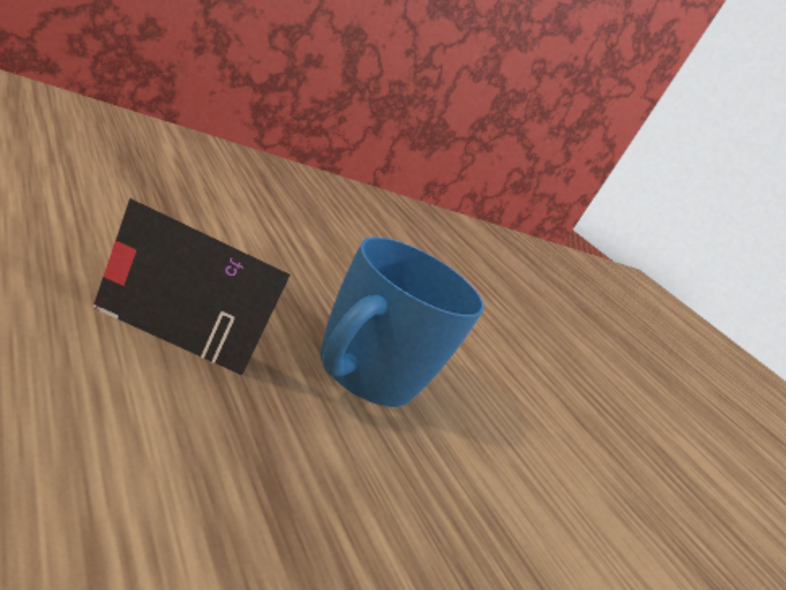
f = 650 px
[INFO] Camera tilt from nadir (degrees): 68°
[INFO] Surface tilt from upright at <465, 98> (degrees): 0°
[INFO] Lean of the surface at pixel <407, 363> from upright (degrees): 6°
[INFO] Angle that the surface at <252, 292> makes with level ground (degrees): 90°
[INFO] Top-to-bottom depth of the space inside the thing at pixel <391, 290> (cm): 6.4 cm
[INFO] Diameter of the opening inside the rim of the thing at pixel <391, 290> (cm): 7.2 cm
